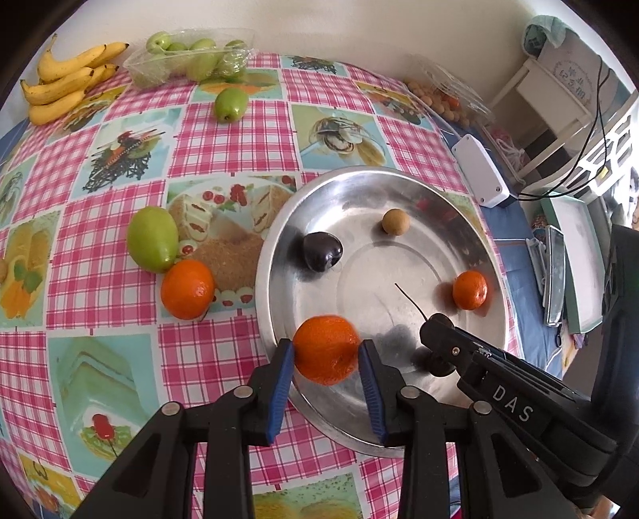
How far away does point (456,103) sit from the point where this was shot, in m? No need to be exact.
around 0.37 meters
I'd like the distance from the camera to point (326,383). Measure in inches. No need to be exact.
around 5 inches
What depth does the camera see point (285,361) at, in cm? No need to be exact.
around 10 centimeters
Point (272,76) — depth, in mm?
around 258 millimeters
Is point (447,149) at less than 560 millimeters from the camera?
yep
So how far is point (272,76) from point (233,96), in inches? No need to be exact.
around 5 inches
